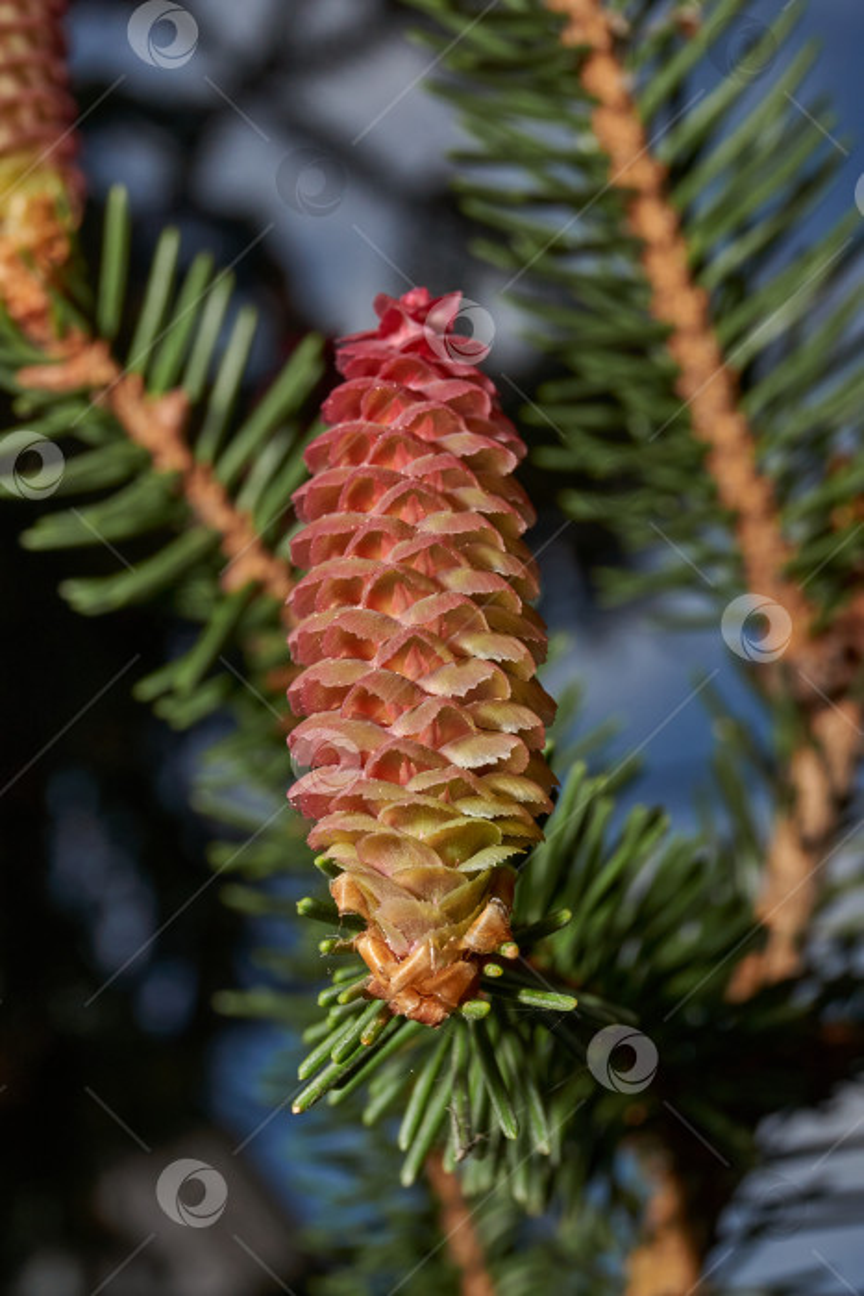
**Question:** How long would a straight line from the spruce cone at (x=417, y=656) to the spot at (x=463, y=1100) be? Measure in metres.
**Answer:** 0.033

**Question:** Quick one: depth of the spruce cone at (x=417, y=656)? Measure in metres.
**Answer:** 0.128

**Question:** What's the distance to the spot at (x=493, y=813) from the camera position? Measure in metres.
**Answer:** 0.124

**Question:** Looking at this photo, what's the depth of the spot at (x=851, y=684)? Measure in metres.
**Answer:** 0.191

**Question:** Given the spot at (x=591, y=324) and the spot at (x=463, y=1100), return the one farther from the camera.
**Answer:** spot at (x=591, y=324)

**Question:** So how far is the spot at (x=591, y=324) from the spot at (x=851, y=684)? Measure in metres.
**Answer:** 0.044

